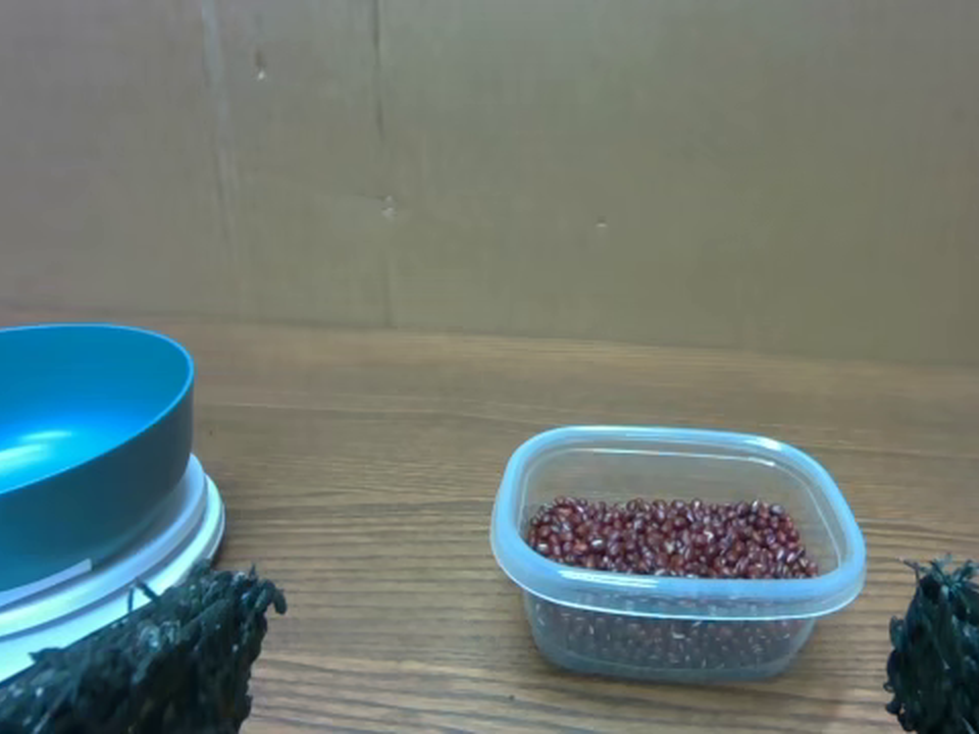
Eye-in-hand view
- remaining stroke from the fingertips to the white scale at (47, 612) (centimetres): 12.5
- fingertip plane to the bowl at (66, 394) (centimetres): 24.1
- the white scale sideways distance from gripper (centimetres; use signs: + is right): -21.8
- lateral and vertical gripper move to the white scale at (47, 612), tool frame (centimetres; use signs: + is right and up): [-21.8, -12.9]
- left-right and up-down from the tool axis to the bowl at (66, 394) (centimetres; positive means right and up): [-28.4, -9.1]
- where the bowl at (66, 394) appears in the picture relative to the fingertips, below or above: above
